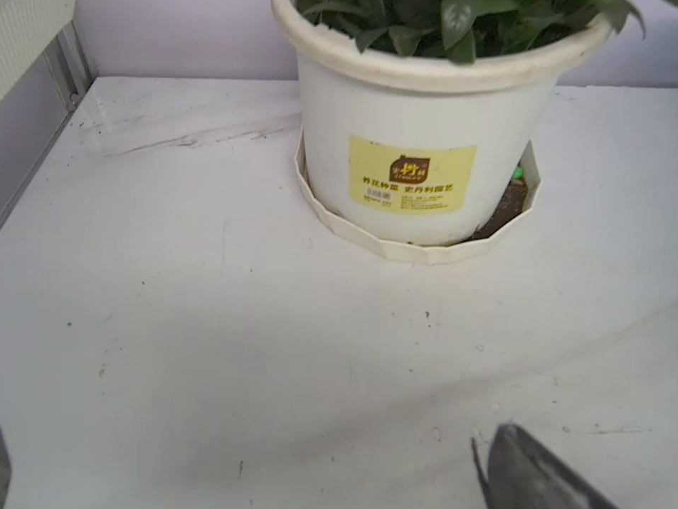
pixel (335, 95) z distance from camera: 23.9 centimeters
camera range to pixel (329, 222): 32.8 centimeters
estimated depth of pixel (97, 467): 24.2 centimeters
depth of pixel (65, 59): 42.4 centimeters
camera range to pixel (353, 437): 25.9 centimeters
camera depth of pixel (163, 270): 30.8 centimeters
